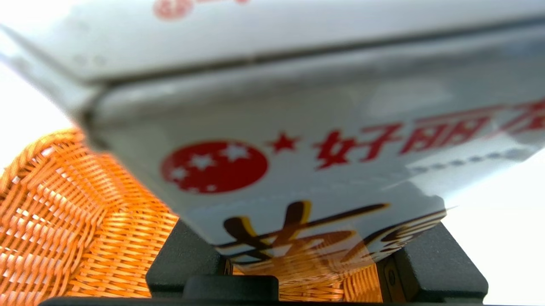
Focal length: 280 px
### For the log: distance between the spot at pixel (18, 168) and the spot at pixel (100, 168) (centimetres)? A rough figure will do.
The straight-line distance between the spot at pixel (18, 168) and the spot at pixel (100, 168) is 6cm.

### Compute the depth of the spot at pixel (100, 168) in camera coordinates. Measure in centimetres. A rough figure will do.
The spot at pixel (100, 168) is at a depth of 25cm.

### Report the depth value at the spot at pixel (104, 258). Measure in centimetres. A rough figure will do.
The range from the camera to the spot at pixel (104, 258) is 25cm.

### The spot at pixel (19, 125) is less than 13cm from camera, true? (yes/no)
No.

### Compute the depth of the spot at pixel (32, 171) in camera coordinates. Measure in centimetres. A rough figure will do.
The spot at pixel (32, 171) is at a depth of 22cm.

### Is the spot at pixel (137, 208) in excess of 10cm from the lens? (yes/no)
Yes.

